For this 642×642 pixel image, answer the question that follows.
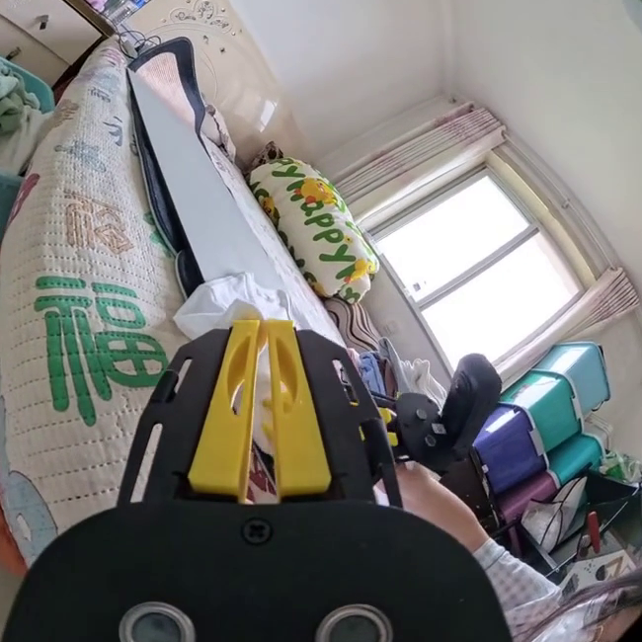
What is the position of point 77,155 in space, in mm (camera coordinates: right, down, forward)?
(-272, -197, 202)

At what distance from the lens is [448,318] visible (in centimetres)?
212.2

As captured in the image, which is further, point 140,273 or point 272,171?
point 272,171

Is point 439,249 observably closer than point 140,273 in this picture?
No

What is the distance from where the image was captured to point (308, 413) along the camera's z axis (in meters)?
0.08

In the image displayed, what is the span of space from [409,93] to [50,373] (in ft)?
10.40

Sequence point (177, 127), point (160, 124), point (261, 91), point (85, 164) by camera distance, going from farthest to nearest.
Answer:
point (261, 91)
point (177, 127)
point (160, 124)
point (85, 164)

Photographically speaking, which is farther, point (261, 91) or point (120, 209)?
point (261, 91)

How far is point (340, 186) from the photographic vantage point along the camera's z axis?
7.189 feet

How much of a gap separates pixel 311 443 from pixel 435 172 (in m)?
2.55

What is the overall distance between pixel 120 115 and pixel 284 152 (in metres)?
2.04

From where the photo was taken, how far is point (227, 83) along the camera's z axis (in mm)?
1324

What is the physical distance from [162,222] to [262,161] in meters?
1.87

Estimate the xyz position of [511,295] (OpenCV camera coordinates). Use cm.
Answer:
(158.2, -19.3, 203.4)

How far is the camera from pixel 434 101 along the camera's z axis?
7.349 feet

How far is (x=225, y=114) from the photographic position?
1493 millimetres

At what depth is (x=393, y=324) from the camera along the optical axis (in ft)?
6.55

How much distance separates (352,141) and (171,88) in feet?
6.50

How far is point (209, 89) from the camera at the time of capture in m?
1.29

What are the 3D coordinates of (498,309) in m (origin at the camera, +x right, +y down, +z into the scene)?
(1.446, -0.083, 2.042)

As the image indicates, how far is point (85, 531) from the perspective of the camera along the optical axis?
3.4cm

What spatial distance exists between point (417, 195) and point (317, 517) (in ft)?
8.54

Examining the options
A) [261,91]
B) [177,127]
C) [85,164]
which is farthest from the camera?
[261,91]
